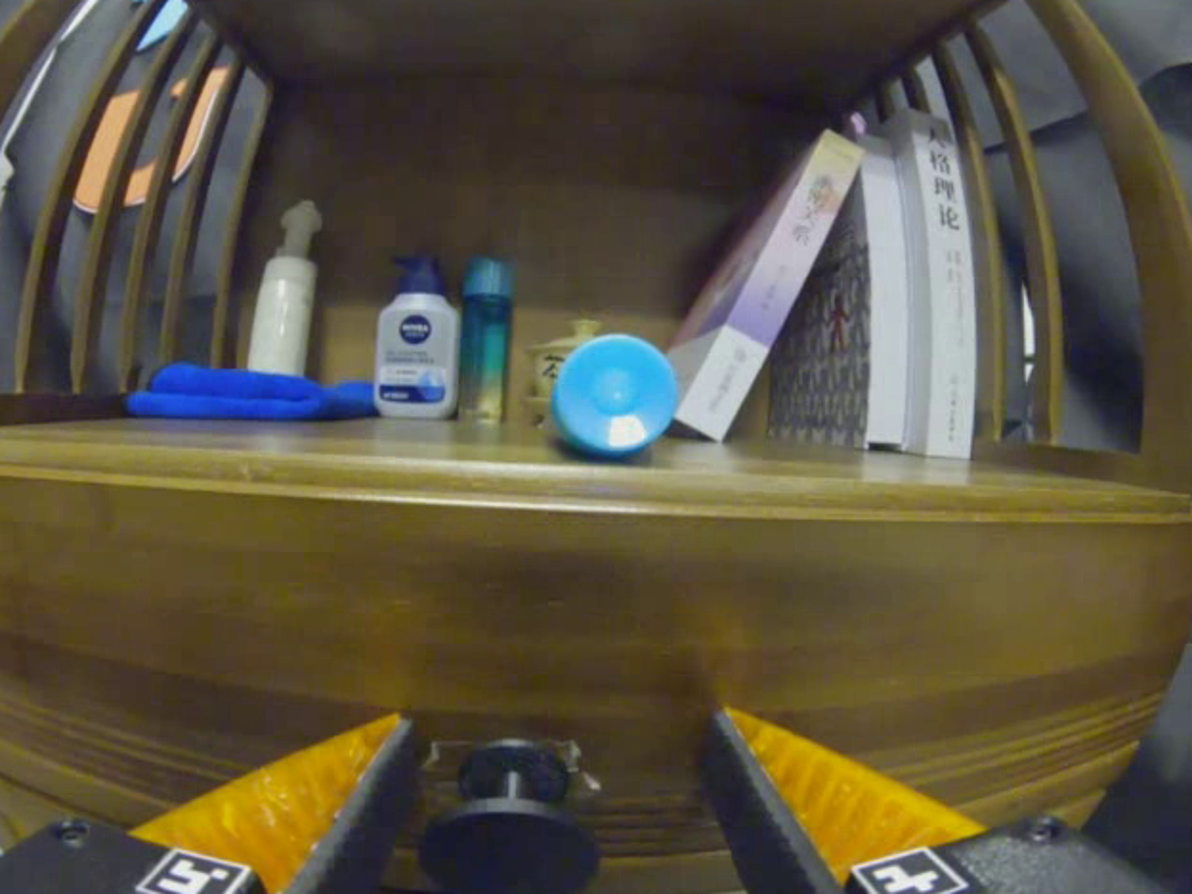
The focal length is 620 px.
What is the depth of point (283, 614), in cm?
13.2
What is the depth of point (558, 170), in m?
0.452
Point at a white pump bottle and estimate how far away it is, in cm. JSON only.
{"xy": [283, 291], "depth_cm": 41.0}
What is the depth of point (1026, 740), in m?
0.152
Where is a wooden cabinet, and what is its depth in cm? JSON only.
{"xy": [532, 631], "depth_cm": 13.5}
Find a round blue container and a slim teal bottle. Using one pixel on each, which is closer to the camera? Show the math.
Round blue container: pixel (610, 392), depth ≈ 15.4 cm
Slim teal bottle: pixel (486, 333), depth ≈ 44.5 cm
Comparison: 15.4 < 44.5
Closer: round blue container
